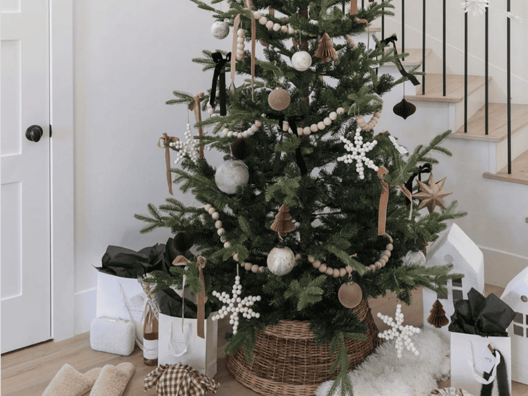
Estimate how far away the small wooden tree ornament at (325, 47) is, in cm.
178.3
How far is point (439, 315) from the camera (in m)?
2.158
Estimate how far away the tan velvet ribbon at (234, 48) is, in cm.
188.0
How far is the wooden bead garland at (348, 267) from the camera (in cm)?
183.7
